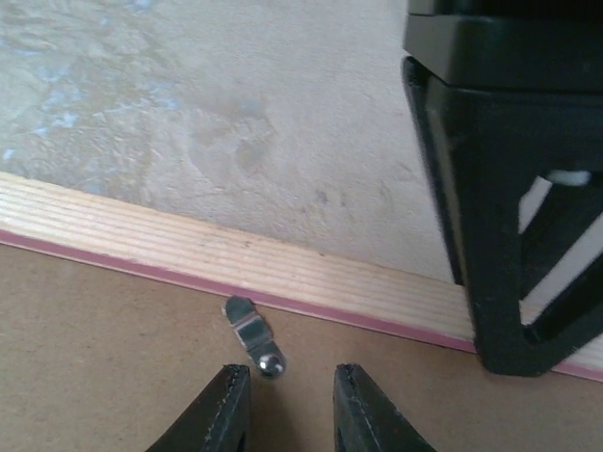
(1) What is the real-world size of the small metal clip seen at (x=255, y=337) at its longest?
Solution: 2.5 cm
